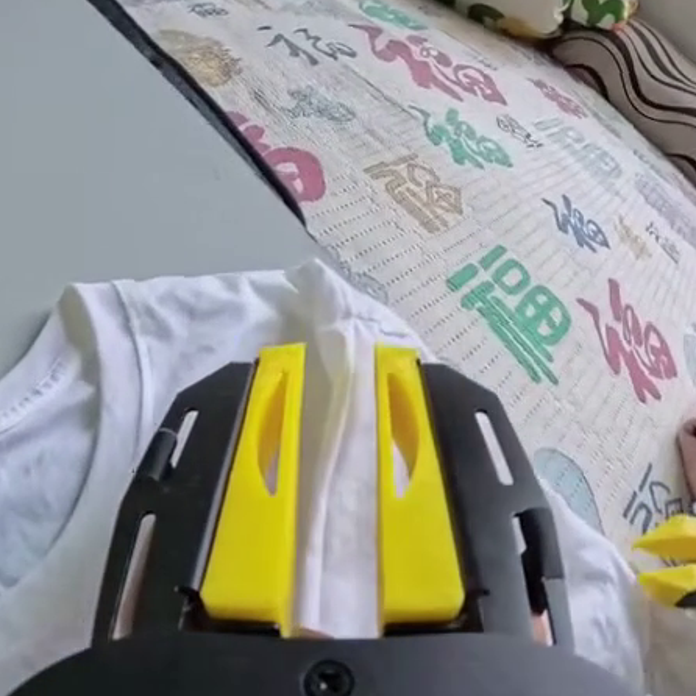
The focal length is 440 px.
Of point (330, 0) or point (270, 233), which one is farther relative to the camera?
point (330, 0)

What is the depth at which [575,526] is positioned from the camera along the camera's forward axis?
22.6cm

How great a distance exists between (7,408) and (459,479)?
0.611 feet

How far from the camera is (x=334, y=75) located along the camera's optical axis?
0.445 meters

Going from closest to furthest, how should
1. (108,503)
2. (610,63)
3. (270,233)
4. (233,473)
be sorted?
(233,473), (108,503), (270,233), (610,63)

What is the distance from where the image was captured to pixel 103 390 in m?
0.174

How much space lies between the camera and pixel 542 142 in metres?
0.538

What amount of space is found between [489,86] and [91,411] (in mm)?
688

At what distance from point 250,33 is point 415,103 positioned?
229 millimetres

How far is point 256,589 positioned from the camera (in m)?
0.063

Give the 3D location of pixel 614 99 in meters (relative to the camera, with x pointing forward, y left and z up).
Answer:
(0.889, -0.676, 0.623)

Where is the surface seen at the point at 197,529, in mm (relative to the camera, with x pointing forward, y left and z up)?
(71, 26, -32)

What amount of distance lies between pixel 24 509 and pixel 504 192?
0.456 metres

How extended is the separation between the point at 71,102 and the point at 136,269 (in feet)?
0.661

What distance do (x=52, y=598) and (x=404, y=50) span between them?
70.7 cm

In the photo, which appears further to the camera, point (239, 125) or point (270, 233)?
point (239, 125)

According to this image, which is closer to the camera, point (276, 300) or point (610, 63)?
point (276, 300)

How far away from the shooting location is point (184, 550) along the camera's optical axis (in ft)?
0.220

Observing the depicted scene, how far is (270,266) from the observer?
0.262 meters

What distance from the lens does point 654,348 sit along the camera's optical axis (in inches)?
15.03

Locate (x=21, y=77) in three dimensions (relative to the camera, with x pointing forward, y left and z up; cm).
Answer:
(28.8, 29.9, 24.7)

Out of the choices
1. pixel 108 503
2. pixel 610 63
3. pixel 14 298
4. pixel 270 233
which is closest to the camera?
pixel 108 503

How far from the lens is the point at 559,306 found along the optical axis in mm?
357
